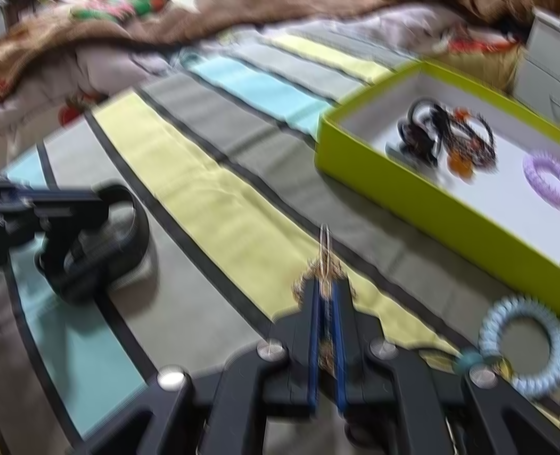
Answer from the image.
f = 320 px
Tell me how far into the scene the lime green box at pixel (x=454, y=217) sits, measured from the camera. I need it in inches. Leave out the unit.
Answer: 5.2
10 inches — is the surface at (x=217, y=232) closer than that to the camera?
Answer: yes
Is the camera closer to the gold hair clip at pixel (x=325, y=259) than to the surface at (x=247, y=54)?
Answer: yes
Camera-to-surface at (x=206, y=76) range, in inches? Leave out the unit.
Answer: 10.5
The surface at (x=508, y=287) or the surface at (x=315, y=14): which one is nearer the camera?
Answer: surface at (x=508, y=287)
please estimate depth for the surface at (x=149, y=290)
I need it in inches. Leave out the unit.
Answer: 5.5
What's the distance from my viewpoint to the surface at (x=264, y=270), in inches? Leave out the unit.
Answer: 5.8
